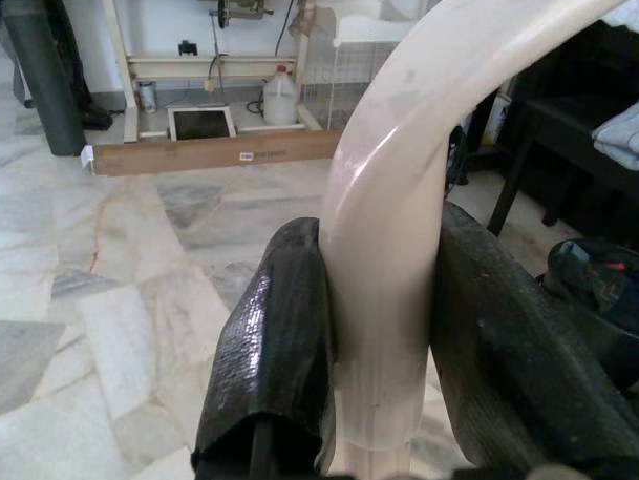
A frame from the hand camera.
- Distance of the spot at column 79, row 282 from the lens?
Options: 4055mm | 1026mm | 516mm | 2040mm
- 1026mm
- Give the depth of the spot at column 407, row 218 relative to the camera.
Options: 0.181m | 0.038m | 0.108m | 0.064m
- 0.064m
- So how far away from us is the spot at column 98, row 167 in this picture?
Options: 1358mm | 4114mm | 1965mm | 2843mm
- 1358mm
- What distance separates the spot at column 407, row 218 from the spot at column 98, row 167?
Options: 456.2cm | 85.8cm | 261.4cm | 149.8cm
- 149.8cm
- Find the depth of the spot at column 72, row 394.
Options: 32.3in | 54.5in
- 32.3in
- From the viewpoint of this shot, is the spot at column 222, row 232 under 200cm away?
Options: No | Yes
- Yes
